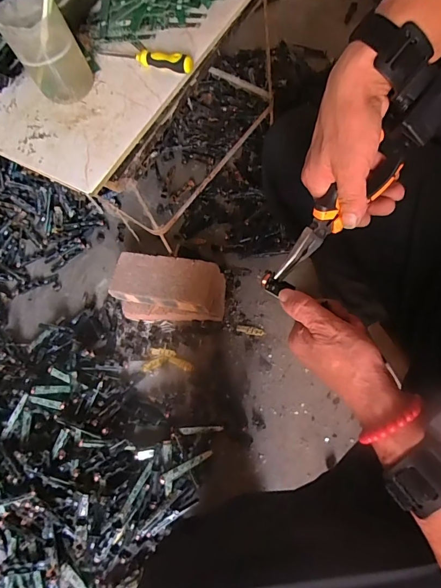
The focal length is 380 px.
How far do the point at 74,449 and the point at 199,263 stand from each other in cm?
41.8

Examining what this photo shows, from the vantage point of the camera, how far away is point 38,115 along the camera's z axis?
0.509m

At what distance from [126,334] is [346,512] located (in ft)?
2.029

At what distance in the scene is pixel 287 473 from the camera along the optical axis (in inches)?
27.21

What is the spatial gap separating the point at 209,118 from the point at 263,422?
0.764 m

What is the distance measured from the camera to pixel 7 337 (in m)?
0.852

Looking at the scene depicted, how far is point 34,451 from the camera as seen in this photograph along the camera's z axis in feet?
2.318

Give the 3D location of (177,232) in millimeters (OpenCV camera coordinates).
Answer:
(-102, -148, 915)

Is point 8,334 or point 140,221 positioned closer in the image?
point 140,221

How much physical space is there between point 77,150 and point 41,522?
608 millimetres

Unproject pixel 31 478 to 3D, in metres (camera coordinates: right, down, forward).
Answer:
(-0.324, 0.317, 0.675)

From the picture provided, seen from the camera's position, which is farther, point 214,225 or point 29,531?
point 214,225

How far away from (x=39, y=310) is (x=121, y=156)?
0.543 m

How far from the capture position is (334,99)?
0.288m

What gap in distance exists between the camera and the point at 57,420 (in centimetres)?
72.9

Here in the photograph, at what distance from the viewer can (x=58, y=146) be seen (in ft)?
1.591

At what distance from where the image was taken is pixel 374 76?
27.4 centimetres

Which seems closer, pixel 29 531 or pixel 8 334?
pixel 29 531

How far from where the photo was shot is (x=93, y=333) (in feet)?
2.727

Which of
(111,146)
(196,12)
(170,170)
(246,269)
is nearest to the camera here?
(111,146)

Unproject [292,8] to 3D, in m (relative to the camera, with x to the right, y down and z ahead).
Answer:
(0.193, -0.762, 0.986)

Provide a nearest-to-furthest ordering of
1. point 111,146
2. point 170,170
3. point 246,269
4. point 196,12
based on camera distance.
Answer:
point 111,146 → point 196,12 → point 246,269 → point 170,170

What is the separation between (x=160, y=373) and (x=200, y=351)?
92mm
